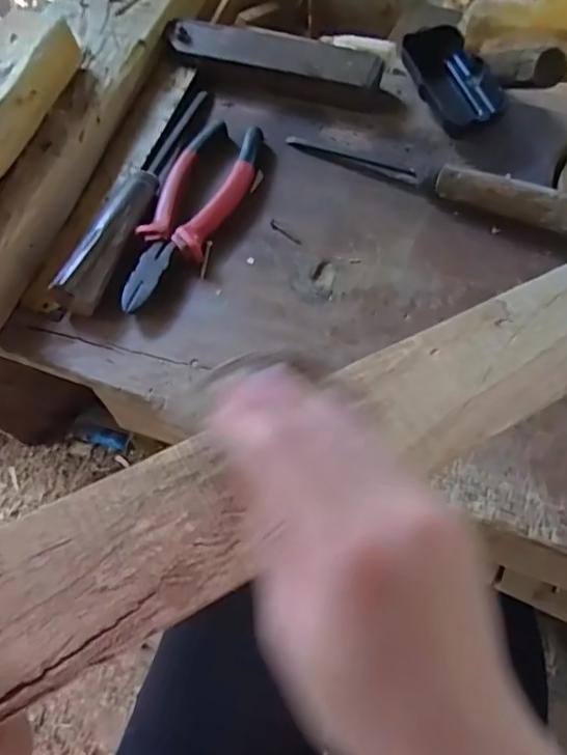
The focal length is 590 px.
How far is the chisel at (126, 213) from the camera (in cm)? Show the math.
Edges: (206, 91), (63, 307)
Real size across the view ≈ 20.1 cm
Size in the image = √((206 − 63)² + (307 − 91)²) = 259 px
Depth = focal length × real size ÷ size in the image = 590 × 20.1 ÷ 259 = 45.8 cm
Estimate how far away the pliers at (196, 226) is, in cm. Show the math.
Edges: (249, 128), (125, 313)
Real size across the view ≈ 17.1 cm
Size in the image = √((249 − 125)² + (313 − 128)²) = 223 px
Depth = focal length × real size ÷ size in the image = 590 × 17.1 ÷ 223 = 45.2 cm
